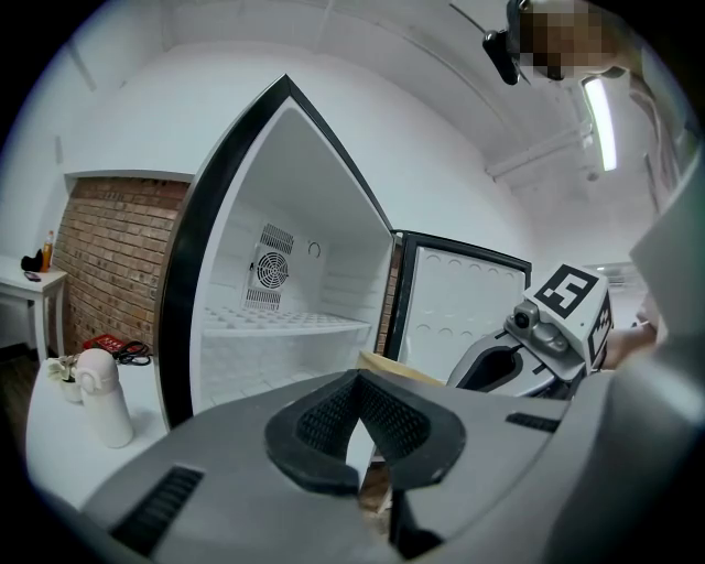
When point x=377, y=277 and point x=429, y=140 are compared by camera distance, the farther is point x=429, y=140.
For point x=453, y=272 versus point x=408, y=132, closer to the camera is point x=453, y=272.
Point x=410, y=387 has a depth from the camera of 7.8 centimeters.
Relative to the camera, point x=425, y=237 sits at a depth of 40.2 centimeters.
The distance between the camera and point x=444, y=282 comes out to 39.2 centimeters.
